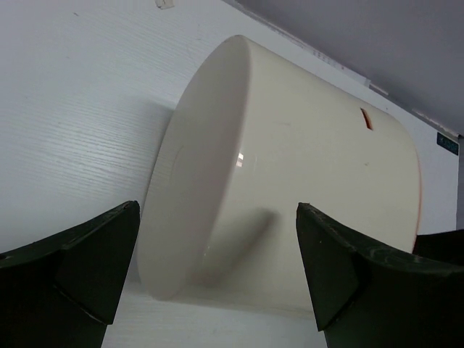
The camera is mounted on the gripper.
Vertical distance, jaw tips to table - 24.6 cm.
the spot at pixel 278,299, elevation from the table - 21.8 cm.
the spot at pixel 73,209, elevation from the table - 0.0 cm.
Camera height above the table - 38.2 cm.
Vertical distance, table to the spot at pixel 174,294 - 20.3 cm.
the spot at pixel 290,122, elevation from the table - 24.6 cm.
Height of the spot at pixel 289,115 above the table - 24.5 cm.
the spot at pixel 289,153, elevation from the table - 24.8 cm.
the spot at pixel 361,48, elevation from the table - 4.9 cm.
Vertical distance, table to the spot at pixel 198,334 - 0.0 cm.
